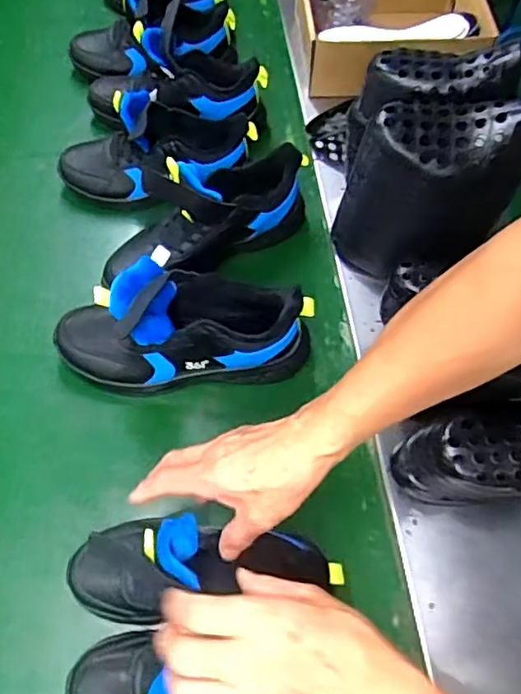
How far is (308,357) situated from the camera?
27.99 inches

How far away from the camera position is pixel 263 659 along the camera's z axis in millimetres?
393

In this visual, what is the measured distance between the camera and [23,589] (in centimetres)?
60.8

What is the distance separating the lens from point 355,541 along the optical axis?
634mm

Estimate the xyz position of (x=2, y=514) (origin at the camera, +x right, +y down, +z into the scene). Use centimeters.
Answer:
(-27.0, 17.3, 63.8)

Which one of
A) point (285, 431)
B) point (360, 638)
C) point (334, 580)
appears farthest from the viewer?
point (334, 580)

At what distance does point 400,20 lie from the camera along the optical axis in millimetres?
1006

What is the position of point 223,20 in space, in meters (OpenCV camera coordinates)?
(-0.058, -0.516, 0.908)

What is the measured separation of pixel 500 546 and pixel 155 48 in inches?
28.54

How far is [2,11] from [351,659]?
1.203m

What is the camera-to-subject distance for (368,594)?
2.016 ft

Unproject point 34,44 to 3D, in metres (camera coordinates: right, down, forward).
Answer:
(-0.402, -0.538, 1.013)

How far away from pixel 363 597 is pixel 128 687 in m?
0.228

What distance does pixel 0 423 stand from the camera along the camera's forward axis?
0.680m

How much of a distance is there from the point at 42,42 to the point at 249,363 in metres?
0.750

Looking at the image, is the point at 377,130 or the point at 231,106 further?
the point at 231,106

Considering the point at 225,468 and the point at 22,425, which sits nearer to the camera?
the point at 225,468

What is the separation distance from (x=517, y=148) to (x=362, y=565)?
43.5cm

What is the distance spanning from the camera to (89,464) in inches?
26.09

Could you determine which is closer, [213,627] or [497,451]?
[213,627]

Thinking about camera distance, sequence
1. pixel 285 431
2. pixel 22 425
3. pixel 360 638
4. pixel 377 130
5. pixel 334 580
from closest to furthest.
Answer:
1. pixel 360 638
2. pixel 285 431
3. pixel 334 580
4. pixel 377 130
5. pixel 22 425

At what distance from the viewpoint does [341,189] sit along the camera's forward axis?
2.670 ft

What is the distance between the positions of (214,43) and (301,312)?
53.7 centimetres
